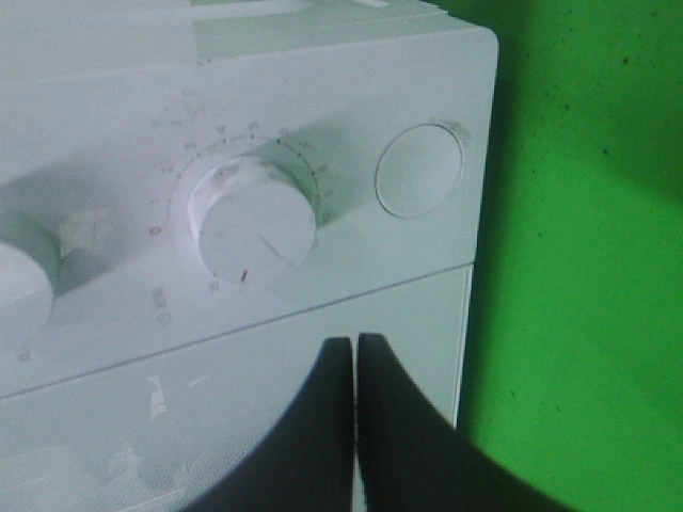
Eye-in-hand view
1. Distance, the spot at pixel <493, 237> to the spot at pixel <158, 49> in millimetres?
146 mm.
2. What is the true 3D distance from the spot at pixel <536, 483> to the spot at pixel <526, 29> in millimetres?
185 mm.
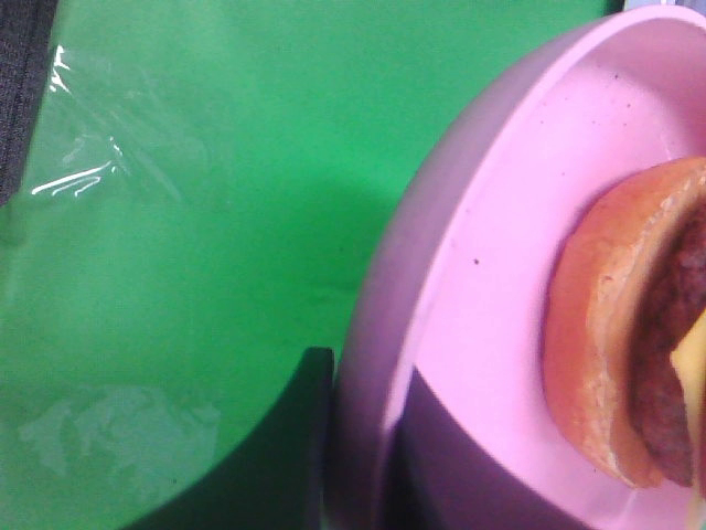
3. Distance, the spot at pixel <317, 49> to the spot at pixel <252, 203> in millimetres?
84 mm.
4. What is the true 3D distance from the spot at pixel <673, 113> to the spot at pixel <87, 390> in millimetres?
236 mm.
